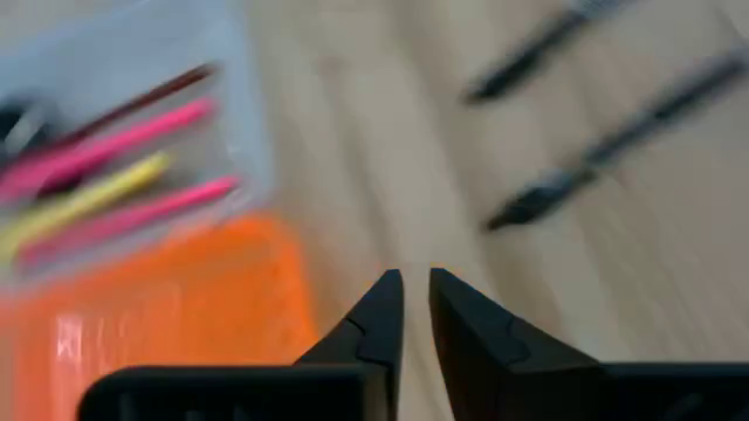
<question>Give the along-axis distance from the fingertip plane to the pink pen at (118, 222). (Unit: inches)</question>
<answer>Looks like 4.3in.</answer>
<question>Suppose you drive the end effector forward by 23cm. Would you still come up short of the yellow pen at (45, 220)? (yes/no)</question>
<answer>No.</answer>
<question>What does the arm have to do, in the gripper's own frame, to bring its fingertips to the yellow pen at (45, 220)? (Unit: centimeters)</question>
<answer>It's 21.3cm left, 2.6cm down and 11.6cm forward.</answer>
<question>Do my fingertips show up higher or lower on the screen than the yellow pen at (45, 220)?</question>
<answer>In the image, the fingertips appear lower than the yellow pen at (45, 220).</answer>
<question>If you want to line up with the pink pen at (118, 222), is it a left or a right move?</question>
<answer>Hmm, left.</answer>
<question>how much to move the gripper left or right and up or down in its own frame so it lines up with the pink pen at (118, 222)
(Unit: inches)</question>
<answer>It's 6.4in left and 1.0in down.</answer>
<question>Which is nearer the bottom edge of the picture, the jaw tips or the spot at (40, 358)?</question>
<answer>The spot at (40, 358) is nearer the bottom of the picture than the jaw tips.</answer>
